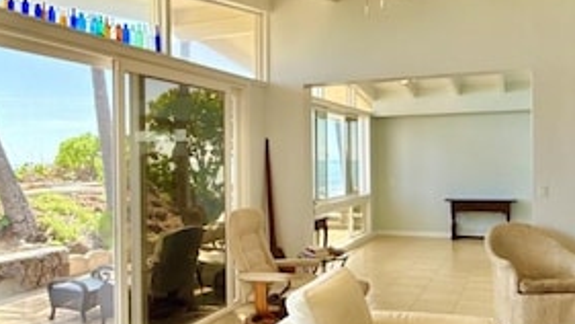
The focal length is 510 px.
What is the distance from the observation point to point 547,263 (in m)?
4.39

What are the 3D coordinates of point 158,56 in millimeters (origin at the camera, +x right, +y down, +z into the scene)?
(-1033, -856, 4211)

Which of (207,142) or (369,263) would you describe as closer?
(207,142)

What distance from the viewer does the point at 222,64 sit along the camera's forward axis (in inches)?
209

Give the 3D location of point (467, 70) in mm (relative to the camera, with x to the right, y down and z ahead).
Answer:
(1809, -907, 4987)

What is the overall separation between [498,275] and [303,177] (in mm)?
2354

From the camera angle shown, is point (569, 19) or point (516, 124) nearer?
point (569, 19)

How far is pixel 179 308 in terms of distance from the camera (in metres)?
4.63

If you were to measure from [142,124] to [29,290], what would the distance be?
4.79 ft

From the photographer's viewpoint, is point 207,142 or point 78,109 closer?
point 78,109

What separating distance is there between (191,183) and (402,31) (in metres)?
2.63

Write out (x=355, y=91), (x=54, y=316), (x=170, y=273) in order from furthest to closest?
(x=355, y=91), (x=170, y=273), (x=54, y=316)

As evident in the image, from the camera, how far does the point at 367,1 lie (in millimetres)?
5242

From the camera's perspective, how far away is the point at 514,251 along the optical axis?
14.9 feet

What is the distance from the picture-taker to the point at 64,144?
11.9 feet

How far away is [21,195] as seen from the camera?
10.9ft

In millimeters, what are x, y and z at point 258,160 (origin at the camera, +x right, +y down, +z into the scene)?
(-302, -11, 5738)

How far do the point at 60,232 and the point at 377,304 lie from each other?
3.22 metres

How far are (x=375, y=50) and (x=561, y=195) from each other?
2.32m

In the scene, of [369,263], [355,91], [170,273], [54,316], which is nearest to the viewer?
[54,316]

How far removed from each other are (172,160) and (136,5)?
4.42ft

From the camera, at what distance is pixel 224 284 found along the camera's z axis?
531cm

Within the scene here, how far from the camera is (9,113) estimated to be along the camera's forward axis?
3.25m
